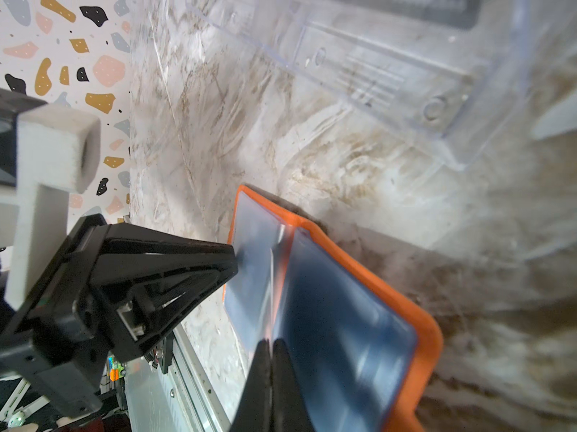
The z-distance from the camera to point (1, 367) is 11.5 cm.
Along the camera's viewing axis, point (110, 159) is 54.8 cm out.
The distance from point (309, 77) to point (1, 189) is 14.4 cm.
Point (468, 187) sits 8.1 cm from the camera.
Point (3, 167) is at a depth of 8.7 cm.
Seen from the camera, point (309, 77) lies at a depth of 12.6 cm.
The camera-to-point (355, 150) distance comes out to 11.0 cm.
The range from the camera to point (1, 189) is 9.0 cm.
